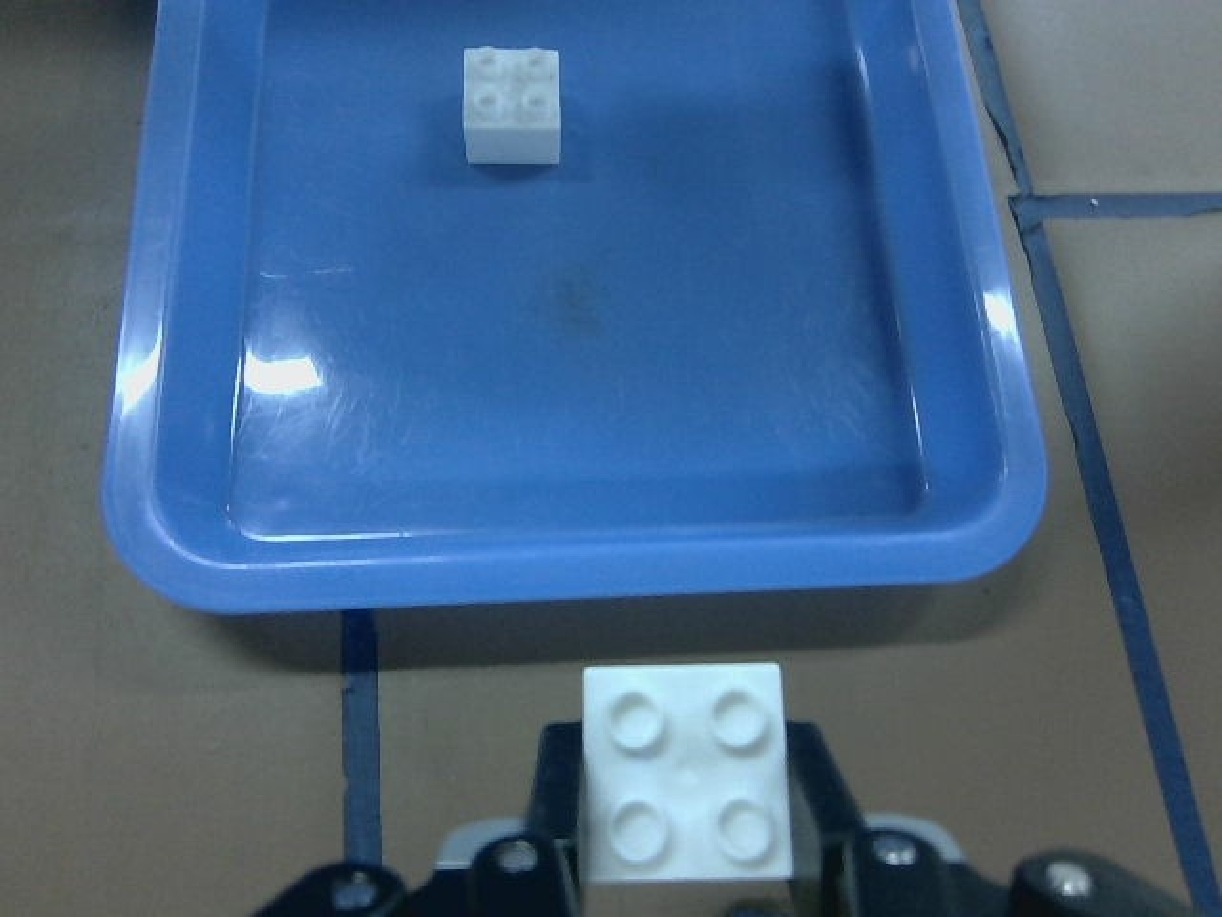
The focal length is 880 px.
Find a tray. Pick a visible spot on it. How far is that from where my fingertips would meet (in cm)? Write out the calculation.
Where the fingertips would meet: at (682, 784), depth ≈ 16.0 cm
Tray: at (707, 354), depth ≈ 29.4 cm
Ahead = object depth − fingertip depth = 29.4 − 16.0 = 13.4 cm
Right of the fingertips ≈ 1.8 cm
Down from the fingertips ≈ -9.3 cm
Straight-line distance = √(ahead² + right² + down²) = √(13.4² + 1.8² + (-9.3)²) = 16.4 cm
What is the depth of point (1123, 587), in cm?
28.3
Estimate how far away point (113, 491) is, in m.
0.234
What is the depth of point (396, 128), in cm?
31.1
